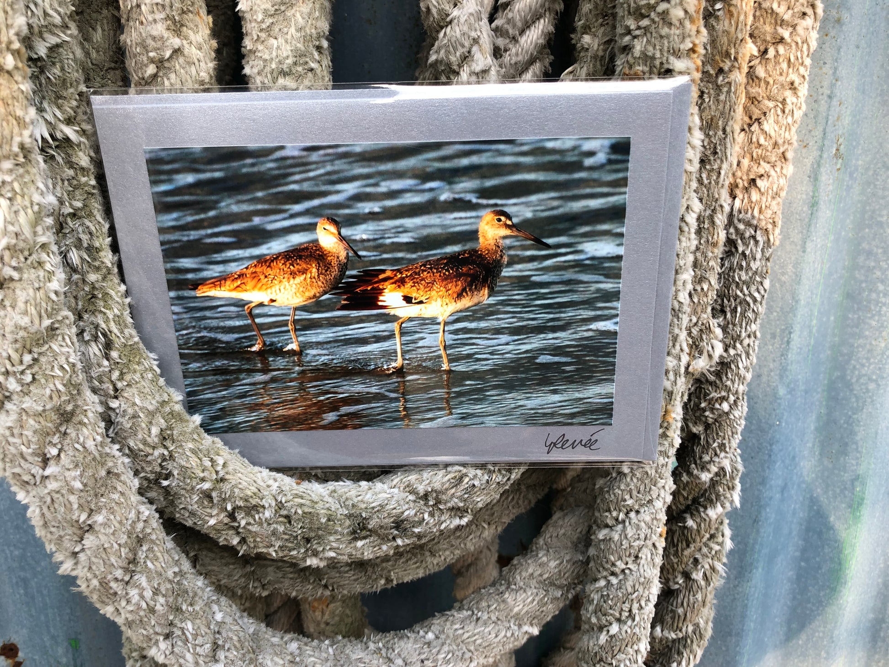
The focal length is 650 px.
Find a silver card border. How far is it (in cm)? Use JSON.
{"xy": [411, 125], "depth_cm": 19.8}
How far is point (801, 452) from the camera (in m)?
0.288
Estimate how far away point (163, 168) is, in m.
0.201
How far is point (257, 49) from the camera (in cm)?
21.1
